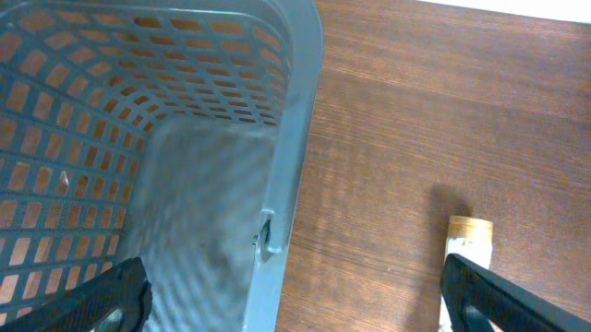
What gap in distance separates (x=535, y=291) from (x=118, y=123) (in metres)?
0.564

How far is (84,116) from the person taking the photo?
32.8cm

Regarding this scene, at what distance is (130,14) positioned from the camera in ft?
0.754

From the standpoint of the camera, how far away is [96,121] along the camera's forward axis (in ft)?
1.116

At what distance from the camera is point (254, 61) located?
26.4 centimetres

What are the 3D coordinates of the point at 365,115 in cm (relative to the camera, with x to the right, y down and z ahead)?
(10.2, -7.6, 44.7)

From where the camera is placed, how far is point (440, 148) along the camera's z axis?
1.386 ft

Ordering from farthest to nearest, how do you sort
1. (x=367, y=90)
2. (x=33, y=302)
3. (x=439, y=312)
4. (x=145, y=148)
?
1. (x=367, y=90)
2. (x=145, y=148)
3. (x=439, y=312)
4. (x=33, y=302)

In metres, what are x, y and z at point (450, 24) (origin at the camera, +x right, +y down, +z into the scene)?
(0.235, -0.219, 0.456)

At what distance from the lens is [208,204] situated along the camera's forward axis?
40.8 cm

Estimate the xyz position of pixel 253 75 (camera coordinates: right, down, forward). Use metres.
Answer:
(-0.042, -0.089, 0.289)

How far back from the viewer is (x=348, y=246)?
1.354 ft

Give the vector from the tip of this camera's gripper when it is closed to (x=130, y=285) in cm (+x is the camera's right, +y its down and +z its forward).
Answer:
(-4.8, 0.1, -0.8)

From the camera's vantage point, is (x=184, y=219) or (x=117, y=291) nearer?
(x=117, y=291)

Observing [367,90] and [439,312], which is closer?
[439,312]

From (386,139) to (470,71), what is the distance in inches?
6.36

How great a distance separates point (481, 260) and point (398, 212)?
111mm

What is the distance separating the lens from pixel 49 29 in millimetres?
254

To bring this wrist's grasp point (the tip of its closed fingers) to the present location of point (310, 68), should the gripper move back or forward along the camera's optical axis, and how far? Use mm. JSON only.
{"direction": "forward", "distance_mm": 63}

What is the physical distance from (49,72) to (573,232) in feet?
2.025

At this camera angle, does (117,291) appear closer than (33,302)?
Yes

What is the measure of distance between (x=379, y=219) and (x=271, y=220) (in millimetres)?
305

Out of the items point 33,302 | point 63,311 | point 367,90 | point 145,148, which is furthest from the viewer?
point 367,90

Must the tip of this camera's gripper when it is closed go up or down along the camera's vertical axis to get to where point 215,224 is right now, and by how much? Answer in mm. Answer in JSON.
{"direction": "down", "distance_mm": 44}

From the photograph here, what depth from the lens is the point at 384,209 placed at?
416mm

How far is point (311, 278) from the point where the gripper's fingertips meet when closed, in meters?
0.338

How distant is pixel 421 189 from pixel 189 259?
329 mm
